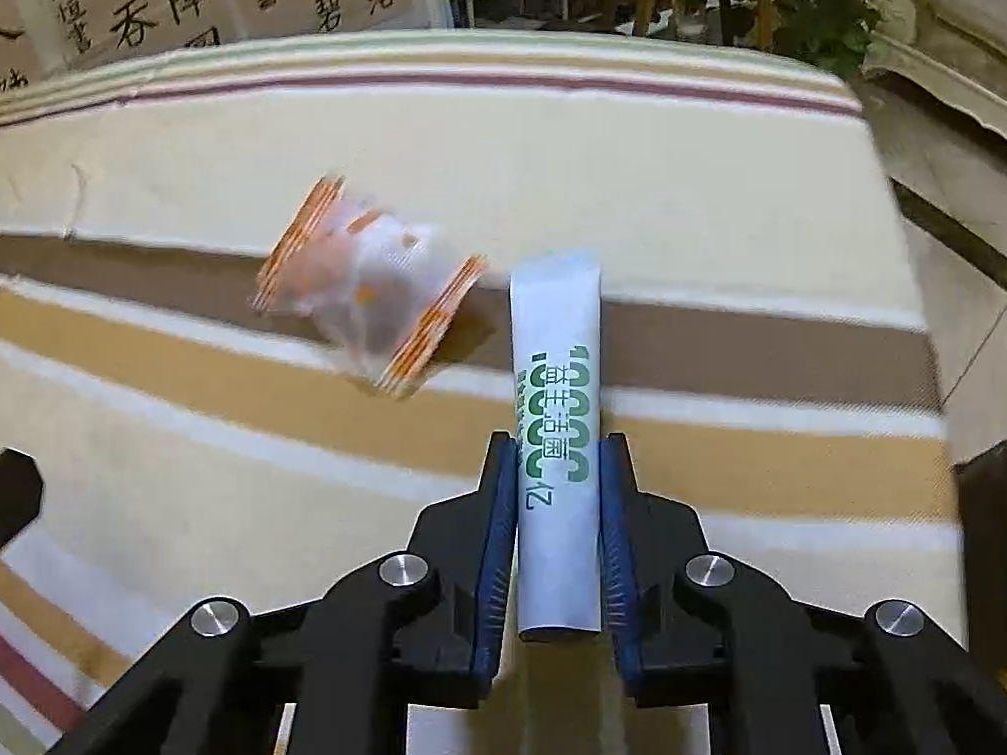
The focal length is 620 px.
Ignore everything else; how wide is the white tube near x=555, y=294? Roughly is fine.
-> 15 mm
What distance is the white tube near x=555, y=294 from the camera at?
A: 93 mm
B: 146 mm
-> B: 146 mm
